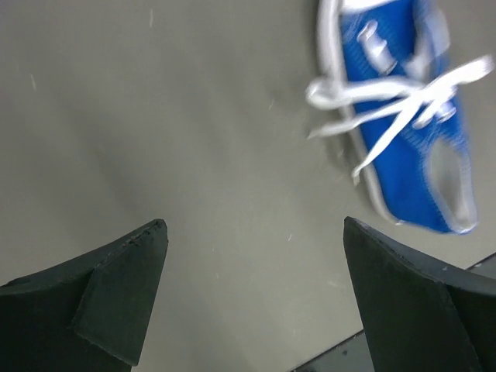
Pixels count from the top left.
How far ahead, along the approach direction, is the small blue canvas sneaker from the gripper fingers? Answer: 0.158 m in the pointing direction.
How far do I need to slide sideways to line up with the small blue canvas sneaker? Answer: Around 0.102 m to the right.
